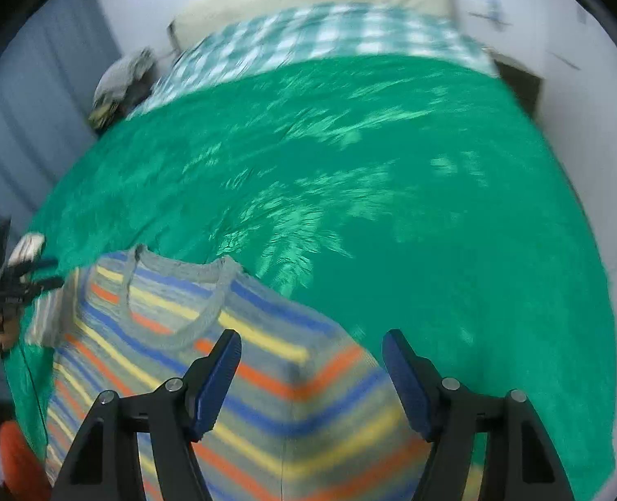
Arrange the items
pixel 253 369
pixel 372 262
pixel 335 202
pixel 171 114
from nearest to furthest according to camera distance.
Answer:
pixel 253 369, pixel 372 262, pixel 335 202, pixel 171 114

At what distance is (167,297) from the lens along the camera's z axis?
238 millimetres

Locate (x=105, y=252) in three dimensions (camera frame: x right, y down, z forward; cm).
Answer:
(-34.7, -0.4, 32.7)

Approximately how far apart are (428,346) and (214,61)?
55.68 inches

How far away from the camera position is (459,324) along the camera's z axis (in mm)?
163

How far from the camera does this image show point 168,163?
0.429 m

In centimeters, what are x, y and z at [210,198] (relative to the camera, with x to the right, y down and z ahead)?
(-13.1, -7.2, 31.8)

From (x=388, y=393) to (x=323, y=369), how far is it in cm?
5.1

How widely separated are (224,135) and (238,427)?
46.4 cm

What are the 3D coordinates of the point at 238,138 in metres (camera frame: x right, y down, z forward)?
(-0.123, -0.201, 0.402)

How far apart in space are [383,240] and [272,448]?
19.4 centimetres

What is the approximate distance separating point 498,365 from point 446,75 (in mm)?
624

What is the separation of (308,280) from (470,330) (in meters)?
0.142

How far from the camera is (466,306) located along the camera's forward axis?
16.9cm

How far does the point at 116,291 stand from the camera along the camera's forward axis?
0.873ft

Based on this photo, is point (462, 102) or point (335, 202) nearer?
point (335, 202)

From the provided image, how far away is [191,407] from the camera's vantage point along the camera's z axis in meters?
0.063

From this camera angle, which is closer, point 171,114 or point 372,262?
point 372,262

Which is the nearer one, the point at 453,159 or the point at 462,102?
the point at 453,159

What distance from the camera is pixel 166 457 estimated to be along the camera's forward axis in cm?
4.1

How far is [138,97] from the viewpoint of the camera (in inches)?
60.67

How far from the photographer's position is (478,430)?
5.5 centimetres

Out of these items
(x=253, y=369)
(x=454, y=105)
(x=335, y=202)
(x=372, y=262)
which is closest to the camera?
(x=253, y=369)
